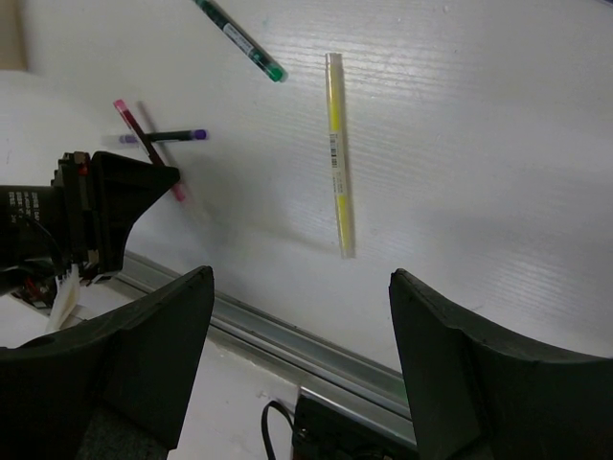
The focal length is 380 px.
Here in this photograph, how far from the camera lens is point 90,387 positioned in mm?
69

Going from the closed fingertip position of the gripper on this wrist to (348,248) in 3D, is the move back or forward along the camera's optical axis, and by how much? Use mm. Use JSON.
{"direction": "forward", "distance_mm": 154}

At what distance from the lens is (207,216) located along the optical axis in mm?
368

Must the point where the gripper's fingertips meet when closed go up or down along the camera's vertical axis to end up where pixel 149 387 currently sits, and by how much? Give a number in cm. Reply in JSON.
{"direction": "down", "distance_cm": 2.1}

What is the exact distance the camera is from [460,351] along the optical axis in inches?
3.01

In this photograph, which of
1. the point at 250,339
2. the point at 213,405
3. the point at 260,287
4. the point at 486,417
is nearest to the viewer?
the point at 486,417

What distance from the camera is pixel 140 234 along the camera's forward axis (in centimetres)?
42.9

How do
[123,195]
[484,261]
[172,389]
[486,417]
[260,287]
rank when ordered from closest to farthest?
[486,417] < [172,389] < [484,261] < [123,195] < [260,287]

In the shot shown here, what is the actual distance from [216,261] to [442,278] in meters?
0.221

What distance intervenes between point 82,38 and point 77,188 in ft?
0.649

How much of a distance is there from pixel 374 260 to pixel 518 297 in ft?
0.341

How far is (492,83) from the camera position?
0.223 m

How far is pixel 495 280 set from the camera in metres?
0.257

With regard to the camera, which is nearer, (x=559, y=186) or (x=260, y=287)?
(x=559, y=186)

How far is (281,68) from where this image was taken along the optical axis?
284 millimetres

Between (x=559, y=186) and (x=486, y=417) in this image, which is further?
(x=559, y=186)

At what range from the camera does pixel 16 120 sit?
1.573ft

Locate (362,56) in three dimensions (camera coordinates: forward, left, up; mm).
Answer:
(253, -32, 116)

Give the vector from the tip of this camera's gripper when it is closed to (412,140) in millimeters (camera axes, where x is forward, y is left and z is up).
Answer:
(106, -72, 78)

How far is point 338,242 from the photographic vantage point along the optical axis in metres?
0.308

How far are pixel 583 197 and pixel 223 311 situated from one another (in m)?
0.334

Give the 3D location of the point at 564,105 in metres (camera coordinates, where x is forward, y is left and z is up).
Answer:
(0.209, -0.141, 0.068)

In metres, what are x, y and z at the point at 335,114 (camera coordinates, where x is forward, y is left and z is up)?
(0.271, -0.015, 0.081)

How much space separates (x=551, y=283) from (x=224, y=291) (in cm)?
29.1

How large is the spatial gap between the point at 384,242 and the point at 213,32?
0.716ft

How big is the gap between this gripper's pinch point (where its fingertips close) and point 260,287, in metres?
0.225

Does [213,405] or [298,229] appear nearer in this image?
[298,229]
